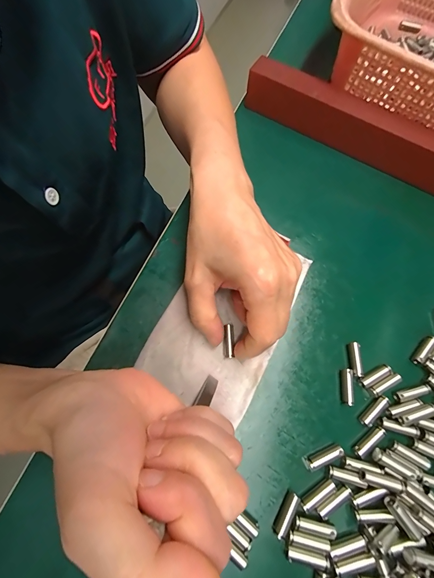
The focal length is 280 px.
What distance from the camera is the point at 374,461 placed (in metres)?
0.180

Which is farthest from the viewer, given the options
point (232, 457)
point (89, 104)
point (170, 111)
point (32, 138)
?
point (170, 111)

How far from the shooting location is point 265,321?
16.1 cm

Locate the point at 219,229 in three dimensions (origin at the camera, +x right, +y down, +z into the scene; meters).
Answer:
(0.001, -0.037, 0.171)

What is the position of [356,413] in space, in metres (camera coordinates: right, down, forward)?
(0.100, 0.089, 0.198)

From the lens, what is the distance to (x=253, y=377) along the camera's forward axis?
200 millimetres

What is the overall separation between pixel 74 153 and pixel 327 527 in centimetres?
28.1

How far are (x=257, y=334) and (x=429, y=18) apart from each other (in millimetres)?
450

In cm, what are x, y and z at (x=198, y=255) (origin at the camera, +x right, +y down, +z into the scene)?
(-1.2, -2.1, 17.7)

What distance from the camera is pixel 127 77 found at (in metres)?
0.222

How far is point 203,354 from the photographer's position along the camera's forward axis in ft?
0.667

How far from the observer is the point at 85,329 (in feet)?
1.194

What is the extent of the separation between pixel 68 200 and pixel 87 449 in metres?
0.159

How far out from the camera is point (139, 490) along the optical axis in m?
0.099

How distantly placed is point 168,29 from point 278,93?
0.110 metres

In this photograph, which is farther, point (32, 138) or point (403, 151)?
point (403, 151)

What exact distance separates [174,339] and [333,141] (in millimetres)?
248

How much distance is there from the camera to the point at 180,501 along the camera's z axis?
0.096 meters

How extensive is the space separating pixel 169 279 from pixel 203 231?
0.213 feet

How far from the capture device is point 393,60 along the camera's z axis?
0.224 meters

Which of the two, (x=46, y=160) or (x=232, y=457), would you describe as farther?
(x=46, y=160)

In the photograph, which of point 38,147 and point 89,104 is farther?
point 89,104

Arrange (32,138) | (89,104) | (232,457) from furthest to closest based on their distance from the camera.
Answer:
(89,104), (32,138), (232,457)
